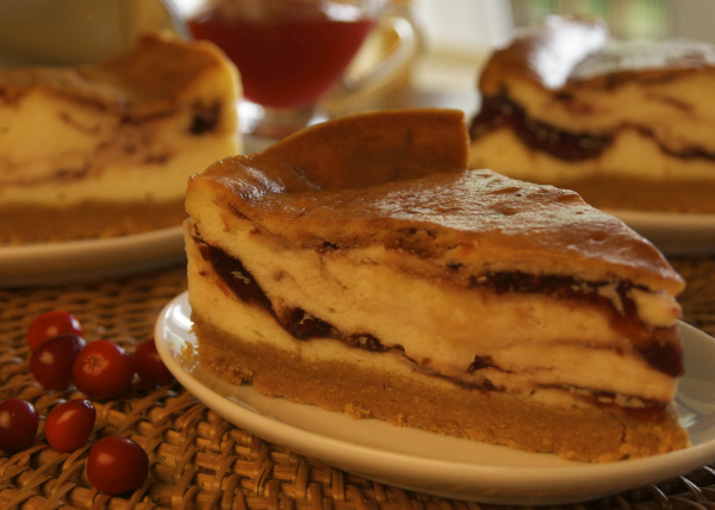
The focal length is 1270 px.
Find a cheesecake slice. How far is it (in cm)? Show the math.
Pixel: (431, 292)
Edge pixels: (188, 213), (682, 371)
Size in pixels = √((682 - 188)² + (371 - 213)²) = 519 px
True size ≈ 12.4 cm
Distance from the camera = focal length × true size / size in pixels = 1270 × 12.4 / 519 = 30.3 cm
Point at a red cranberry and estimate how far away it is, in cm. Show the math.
Pixel: (117, 465)
Edge pixels: (87, 461), (148, 468)
Size in pixels = √((148 - 87)² + (468 - 461)²) = 61 px
True size ≈ 1.4 cm
Distance from the camera = focal length × true size / size in pixels = 1270 × 1.4 / 61 = 29.1 cm
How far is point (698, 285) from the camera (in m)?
0.395
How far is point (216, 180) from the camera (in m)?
0.314
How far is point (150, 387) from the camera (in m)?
0.339
